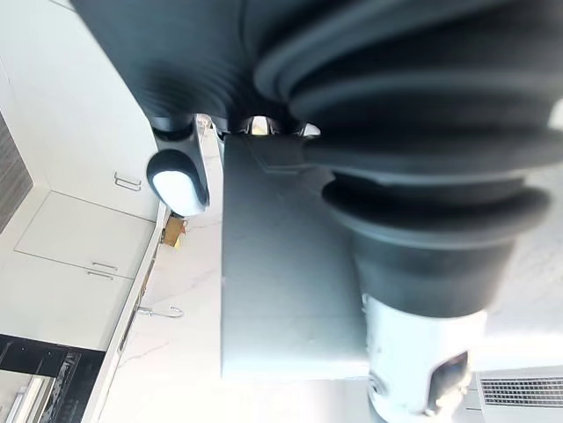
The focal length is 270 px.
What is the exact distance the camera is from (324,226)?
82 millimetres

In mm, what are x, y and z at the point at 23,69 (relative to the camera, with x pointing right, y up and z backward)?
(-1094, 617, -1083)

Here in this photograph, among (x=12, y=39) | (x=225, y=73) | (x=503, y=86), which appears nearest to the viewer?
(x=503, y=86)

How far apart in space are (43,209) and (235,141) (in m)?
1.95

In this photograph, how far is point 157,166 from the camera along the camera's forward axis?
0.10 m

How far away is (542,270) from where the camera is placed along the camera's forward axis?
80mm

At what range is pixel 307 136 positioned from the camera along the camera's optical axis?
0.09 meters

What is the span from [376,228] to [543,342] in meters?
0.07

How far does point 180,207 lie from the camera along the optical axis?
11.7 cm

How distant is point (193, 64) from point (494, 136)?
72 mm

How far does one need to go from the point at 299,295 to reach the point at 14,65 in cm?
163.7

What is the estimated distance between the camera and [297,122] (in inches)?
3.75

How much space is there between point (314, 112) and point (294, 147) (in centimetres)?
2.9

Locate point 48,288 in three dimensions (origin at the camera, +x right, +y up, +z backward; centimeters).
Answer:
(-122.8, -35.8, -136.7)

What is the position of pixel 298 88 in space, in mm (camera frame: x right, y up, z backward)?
(2, 30, -61)

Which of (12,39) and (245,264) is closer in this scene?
(245,264)

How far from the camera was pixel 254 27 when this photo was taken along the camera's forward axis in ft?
0.19

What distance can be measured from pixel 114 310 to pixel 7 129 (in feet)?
3.52

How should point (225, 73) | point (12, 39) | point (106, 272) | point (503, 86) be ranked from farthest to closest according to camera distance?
1. point (106, 272)
2. point (12, 39)
3. point (225, 73)
4. point (503, 86)

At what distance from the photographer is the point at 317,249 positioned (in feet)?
0.27

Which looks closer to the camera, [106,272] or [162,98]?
[162,98]

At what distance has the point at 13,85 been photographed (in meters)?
1.14

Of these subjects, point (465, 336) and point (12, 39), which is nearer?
point (465, 336)
